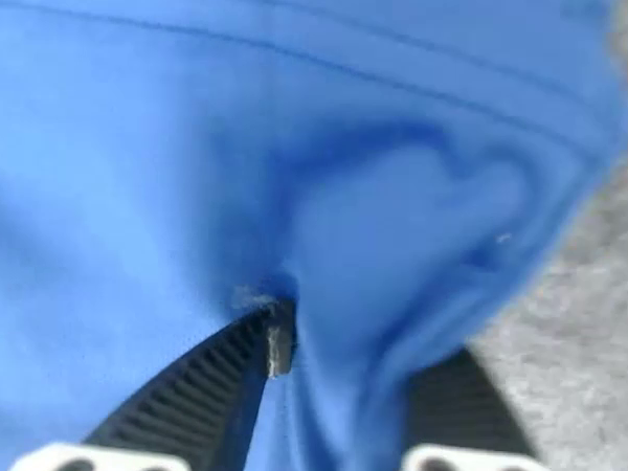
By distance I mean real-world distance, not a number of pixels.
The Euclidean distance from point [407, 394] to point [564, 405] measures 2.1 inches.
The actual distance between point [154, 361] and point [627, 243] is close to 4.7 inches.
The direct distance between point [556, 394] and point [391, 386] works out to 1.9 inches.
Measured from the camera, the farther of point [407, 394] and point [564, 405] is point [564, 405].
